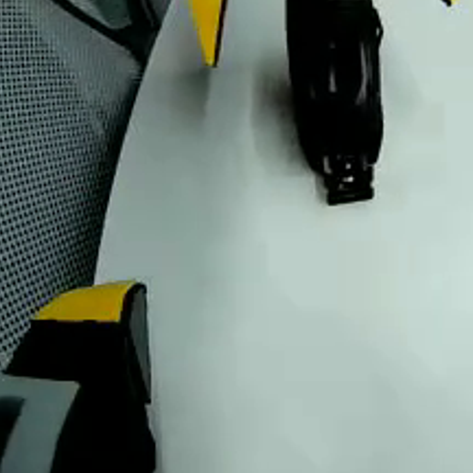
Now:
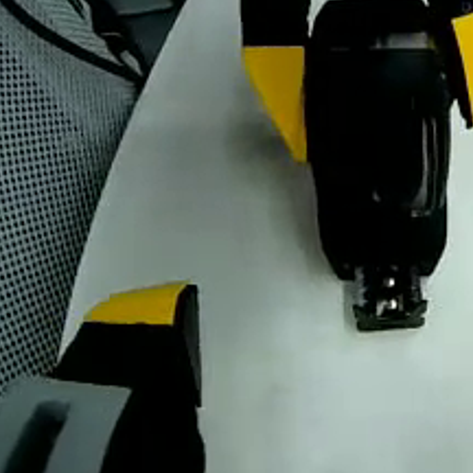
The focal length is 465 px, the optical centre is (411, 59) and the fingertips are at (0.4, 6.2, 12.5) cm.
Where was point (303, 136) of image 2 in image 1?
[287, 62]
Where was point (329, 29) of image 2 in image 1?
out of view
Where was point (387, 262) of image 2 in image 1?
[344, 152]
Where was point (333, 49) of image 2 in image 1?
[302, 1]
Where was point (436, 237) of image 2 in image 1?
[380, 128]
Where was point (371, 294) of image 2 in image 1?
[334, 174]
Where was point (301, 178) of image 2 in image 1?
[287, 113]
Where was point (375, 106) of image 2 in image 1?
[329, 30]
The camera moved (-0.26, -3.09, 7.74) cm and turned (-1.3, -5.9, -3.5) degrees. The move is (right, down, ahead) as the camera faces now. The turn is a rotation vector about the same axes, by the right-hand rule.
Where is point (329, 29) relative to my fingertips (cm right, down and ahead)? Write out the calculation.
Match in image 1: out of view, so can't triangulate
Depth by eye ≈ 14.9 cm
Right of the camera = (x - centre x) * depth / focal length = (329 - 411) * 14.9 / 465 = -2.6 cm
Down from the camera = (y - centre y) * depth / focal length = (29 - 59) * 14.9 / 465 = -1.0 cm
From the fingertips = (right, down, depth) - fingertips = (-2.6, -1.0, 14.9) - (0.4, 6.2, 12.5) = (-3.0, -7.2, 2.4) cm
Between the fingers? no
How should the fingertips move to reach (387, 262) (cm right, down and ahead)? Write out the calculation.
Match in image 1: (344, 152)
Lens distortion: too large to triangulate
Depth by eye ≈ 15.1 cm
Right of the camera ≈ -0.8 cm
Down from the camera ≈ 7.1 cm
From the fingertips = (right, down, depth) - fingertips = (-0.8, 7.1, 15.1) - (0.4, 6.2, 12.5) = (-1.2, 0.9, 2.6) cm
Between the fingers? no
